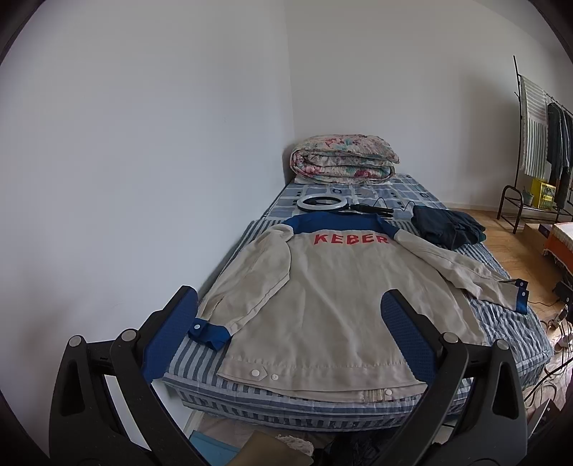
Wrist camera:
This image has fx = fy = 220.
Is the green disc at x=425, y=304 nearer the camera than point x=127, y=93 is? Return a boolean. I don't see any green disc in this image.
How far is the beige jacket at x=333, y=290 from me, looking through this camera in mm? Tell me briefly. The z-distance from the camera to the beige jacket at x=333, y=290 is 525 mm.
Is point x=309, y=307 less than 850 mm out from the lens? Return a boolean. True
